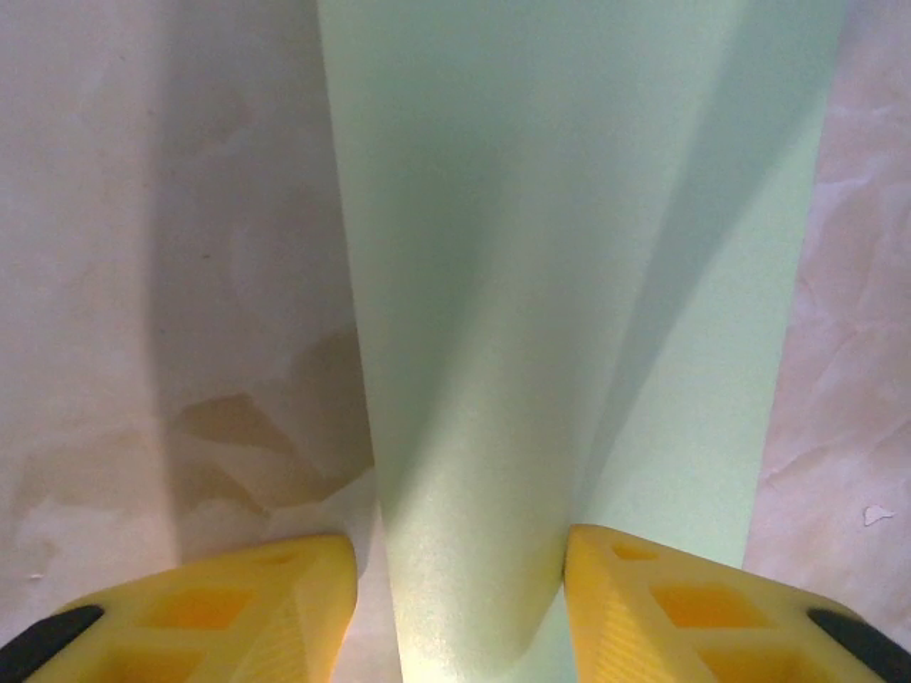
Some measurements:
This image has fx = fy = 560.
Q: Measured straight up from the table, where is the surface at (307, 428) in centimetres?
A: 0.0 cm
